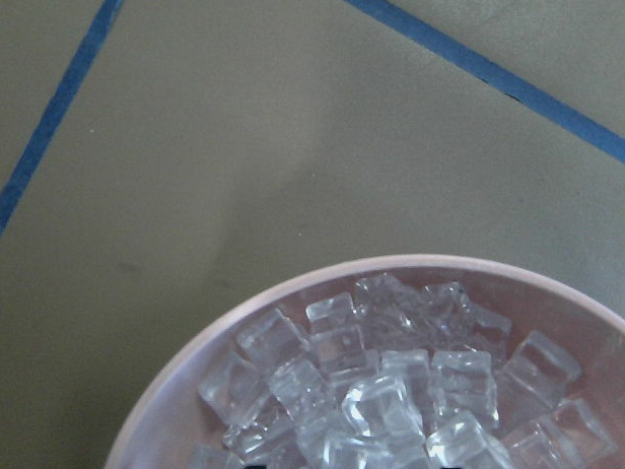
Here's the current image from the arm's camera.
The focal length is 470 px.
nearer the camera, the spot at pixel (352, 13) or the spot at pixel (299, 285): the spot at pixel (299, 285)
